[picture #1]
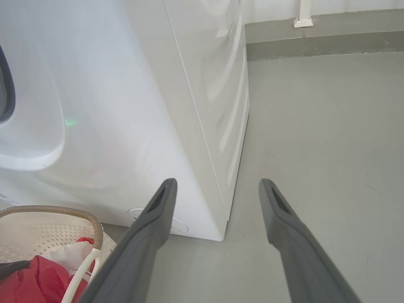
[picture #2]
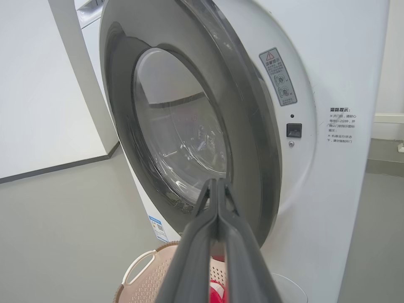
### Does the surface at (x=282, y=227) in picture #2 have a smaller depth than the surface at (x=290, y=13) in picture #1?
yes

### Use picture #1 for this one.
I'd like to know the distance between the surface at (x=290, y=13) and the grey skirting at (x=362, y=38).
0.288 m

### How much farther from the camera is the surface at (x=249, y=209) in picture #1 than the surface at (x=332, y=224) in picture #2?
0.100 m

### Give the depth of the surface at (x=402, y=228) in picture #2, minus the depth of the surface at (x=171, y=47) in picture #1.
0.444 m

